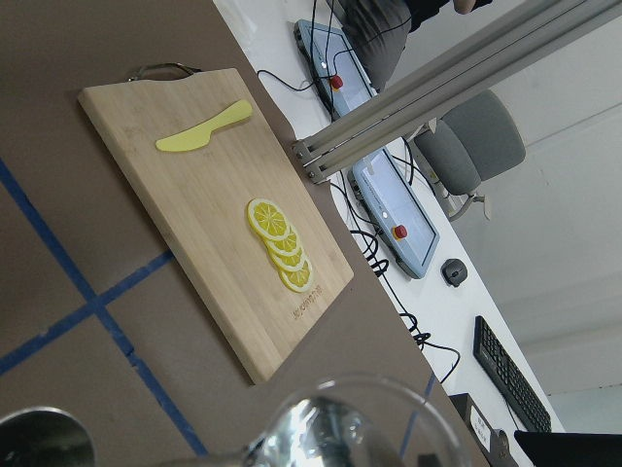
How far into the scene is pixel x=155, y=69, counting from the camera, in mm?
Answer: Approx. 509mm
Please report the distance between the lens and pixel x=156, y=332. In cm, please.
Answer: Approx. 39.9cm
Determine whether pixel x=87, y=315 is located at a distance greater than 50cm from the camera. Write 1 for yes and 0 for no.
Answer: 0
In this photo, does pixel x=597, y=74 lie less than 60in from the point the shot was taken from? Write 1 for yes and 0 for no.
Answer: 0
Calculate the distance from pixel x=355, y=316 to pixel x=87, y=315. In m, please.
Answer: Approx. 0.370m
